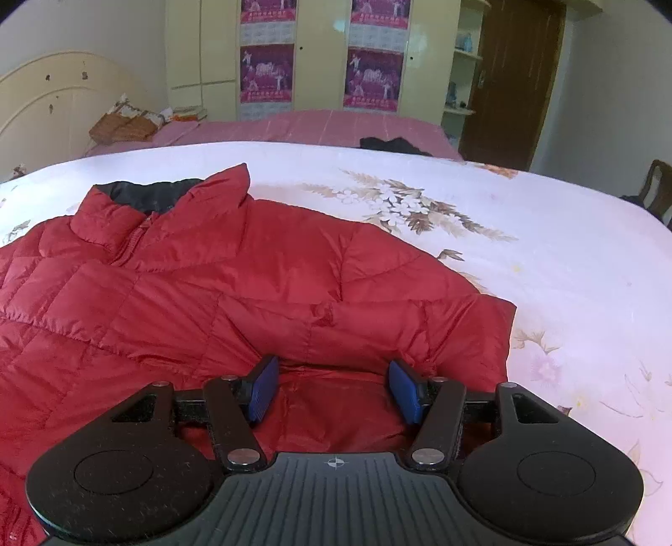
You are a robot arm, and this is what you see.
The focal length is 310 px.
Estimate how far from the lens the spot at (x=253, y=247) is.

8.2 inches

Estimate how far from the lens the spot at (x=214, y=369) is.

5.7 inches

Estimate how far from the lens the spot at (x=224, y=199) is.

9.3 inches

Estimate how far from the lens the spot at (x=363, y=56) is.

65.5 inches

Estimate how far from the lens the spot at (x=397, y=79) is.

69.6 inches

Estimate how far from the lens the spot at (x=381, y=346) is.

6.3 inches

